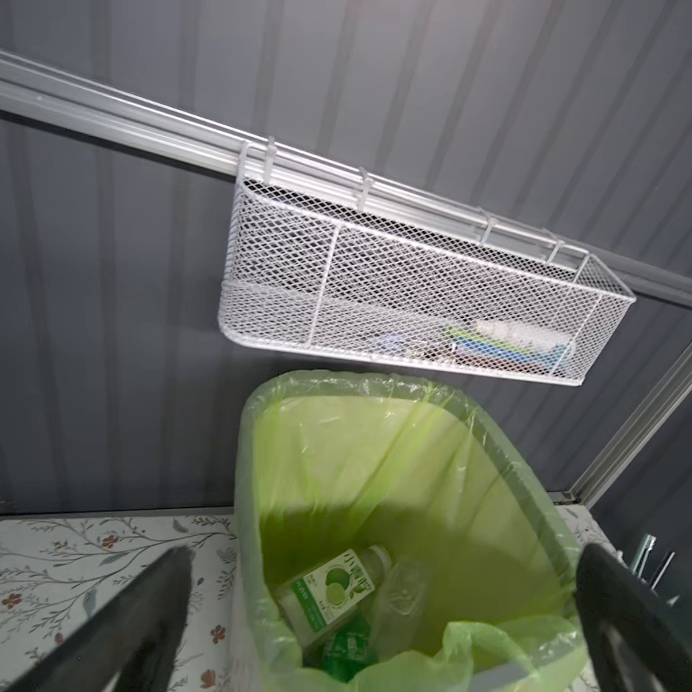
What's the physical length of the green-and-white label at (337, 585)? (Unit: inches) I'd put the green-and-white label at (337, 585) at 2.9 in.
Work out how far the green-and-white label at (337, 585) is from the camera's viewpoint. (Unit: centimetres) That's 41.9 cm.
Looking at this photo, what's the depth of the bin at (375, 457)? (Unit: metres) It's roughly 0.443 m from the lens.
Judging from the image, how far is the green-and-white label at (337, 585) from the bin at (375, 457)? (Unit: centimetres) 13.1 cm or so.
